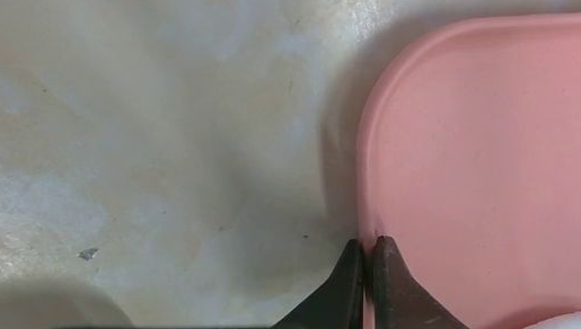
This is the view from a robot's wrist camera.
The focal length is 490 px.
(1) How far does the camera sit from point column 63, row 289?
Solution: roughly 133 mm
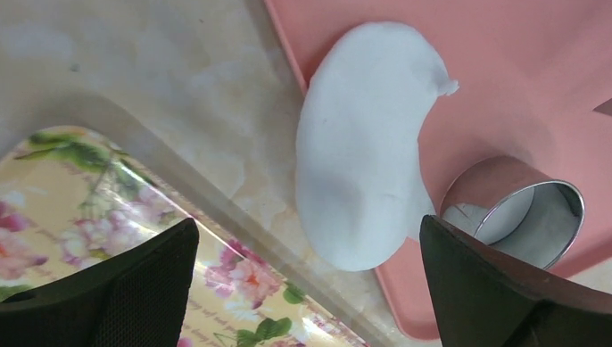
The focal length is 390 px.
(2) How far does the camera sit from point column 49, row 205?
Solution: roughly 182 mm
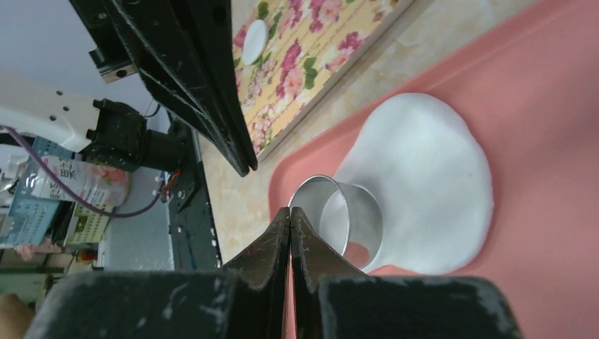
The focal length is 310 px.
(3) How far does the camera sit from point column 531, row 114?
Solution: roughly 165 mm
